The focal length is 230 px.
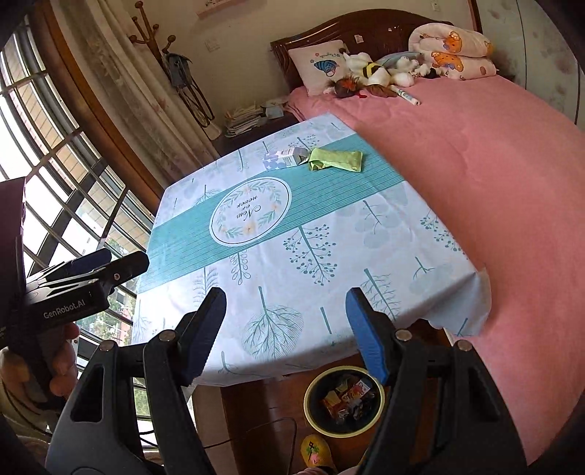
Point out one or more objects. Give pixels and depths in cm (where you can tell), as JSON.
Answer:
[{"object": "crumpled green wrapper", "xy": [335, 159], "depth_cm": 53.0}, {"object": "yellow-rimmed bin", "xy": [340, 435]}]

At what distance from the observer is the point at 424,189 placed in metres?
0.581

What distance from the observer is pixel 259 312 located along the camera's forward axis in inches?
14.37

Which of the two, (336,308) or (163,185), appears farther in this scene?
(163,185)

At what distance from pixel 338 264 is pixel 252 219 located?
23.9 centimetres

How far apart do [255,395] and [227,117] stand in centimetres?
180.6

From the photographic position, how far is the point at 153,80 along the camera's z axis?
967 millimetres

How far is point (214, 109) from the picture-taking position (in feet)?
5.278

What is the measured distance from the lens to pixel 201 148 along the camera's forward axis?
1.325 m

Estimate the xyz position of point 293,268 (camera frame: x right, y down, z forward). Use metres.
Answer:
(0.015, 0.072, 0.400)

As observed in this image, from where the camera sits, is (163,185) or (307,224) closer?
(307,224)

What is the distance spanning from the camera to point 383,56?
136.6 centimetres

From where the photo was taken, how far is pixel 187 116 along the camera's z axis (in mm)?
1233

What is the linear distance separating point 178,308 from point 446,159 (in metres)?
0.927

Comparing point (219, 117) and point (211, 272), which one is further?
point (219, 117)

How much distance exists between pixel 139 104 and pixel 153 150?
0.303 m

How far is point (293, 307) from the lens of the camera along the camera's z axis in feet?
1.154

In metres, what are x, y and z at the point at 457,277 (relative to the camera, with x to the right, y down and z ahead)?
(0.278, 0.079, 0.279)
